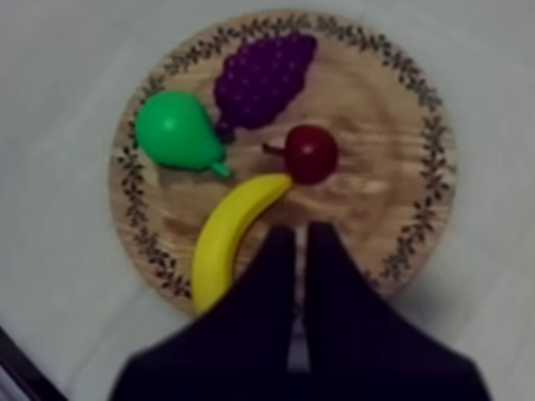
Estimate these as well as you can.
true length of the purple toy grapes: 4.5 inches
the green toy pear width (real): 2.3 inches
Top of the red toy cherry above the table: 1.7 inches
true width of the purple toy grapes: 2.5 inches
